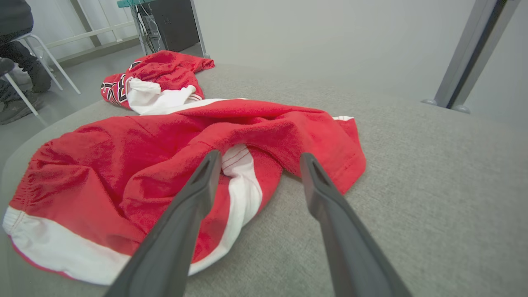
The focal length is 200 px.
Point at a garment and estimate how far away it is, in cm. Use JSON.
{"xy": [156, 85], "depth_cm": 30.5}
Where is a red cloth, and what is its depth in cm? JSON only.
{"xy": [167, 68], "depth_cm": 37.4}
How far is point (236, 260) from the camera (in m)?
0.141
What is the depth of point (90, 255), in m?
0.148
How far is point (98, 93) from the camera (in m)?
1.410
